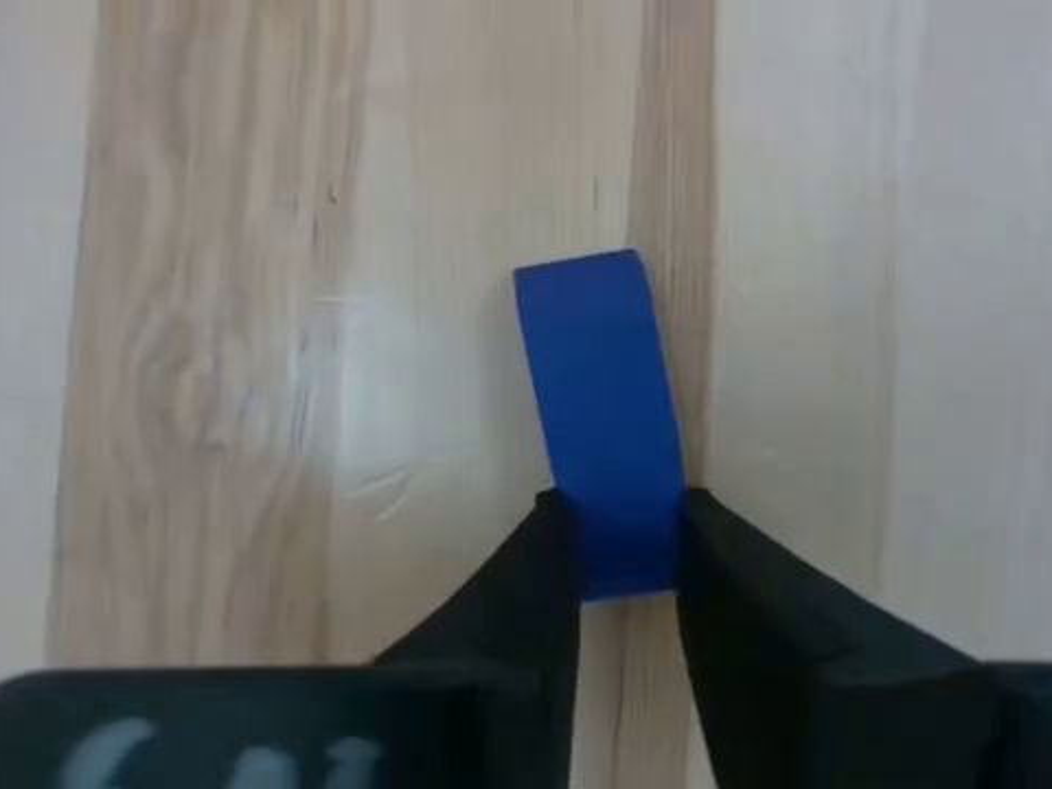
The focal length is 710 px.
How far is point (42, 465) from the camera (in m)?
0.110
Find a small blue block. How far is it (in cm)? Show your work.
Position in the image: (581, 296)
Opposite edges: (575, 259), (642, 592)
Size in pixels = √((642 − 575)² + (592 − 259)²) = 340 px
True size ≈ 4.7 cm
Distance = focal length × true size ÷ size in pixels = 710 × 4.7 ÷ 340 = 9.8 cm
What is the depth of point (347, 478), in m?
0.106
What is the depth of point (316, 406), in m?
0.106
